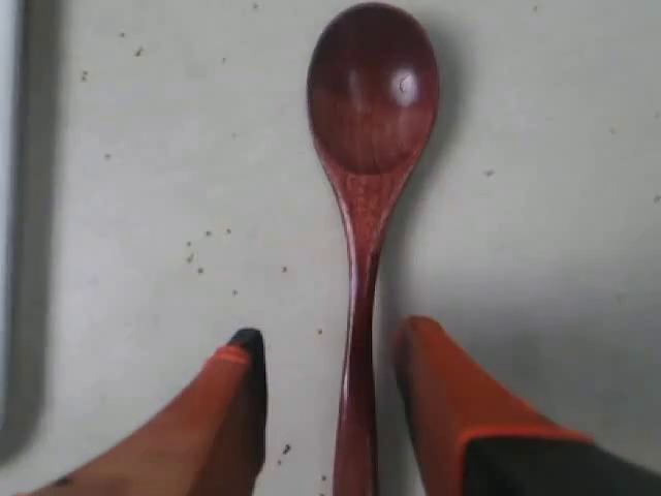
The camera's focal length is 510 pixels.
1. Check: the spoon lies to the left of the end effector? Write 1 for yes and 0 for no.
0
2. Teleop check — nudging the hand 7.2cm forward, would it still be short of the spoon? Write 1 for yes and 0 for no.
0
